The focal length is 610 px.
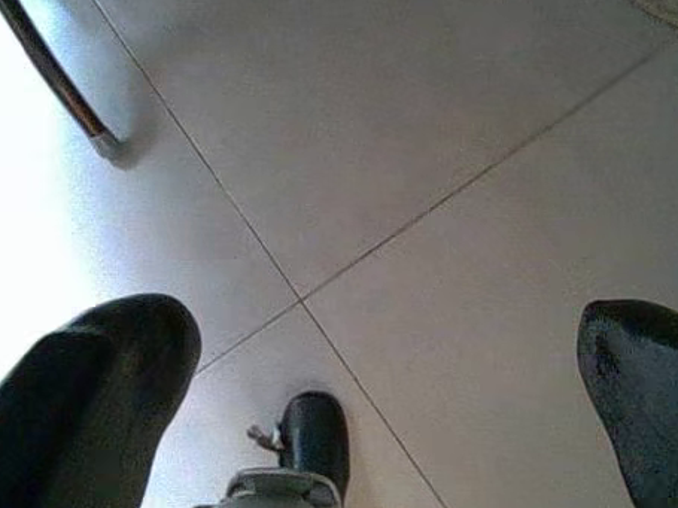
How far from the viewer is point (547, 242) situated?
63.2 centimetres

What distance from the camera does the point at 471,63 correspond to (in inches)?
25.86

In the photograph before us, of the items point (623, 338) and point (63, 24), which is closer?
point (623, 338)

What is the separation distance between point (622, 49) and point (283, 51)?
0.370m

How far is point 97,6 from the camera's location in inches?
26.54

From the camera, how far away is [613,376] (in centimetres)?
8.8

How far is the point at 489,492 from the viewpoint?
60.6 cm

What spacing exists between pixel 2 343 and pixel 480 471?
1.697 feet

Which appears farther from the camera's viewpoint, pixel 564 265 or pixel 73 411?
pixel 564 265

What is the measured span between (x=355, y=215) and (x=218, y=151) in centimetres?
16.1

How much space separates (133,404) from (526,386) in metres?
0.593

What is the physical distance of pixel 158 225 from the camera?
64.6cm

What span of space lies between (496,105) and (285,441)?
418mm

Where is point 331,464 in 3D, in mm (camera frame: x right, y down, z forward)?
(-7, 202, 574)

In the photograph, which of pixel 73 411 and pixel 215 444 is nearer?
pixel 73 411

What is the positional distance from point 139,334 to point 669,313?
0.074 meters

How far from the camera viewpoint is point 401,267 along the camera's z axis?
0.634 m

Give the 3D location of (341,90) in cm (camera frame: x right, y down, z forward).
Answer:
(0.4, -17.5, 65.5)

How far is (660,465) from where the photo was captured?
0.076 metres

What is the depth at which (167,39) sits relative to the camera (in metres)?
0.667

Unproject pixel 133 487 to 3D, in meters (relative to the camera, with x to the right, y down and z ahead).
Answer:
(-0.028, 0.032, 0.082)
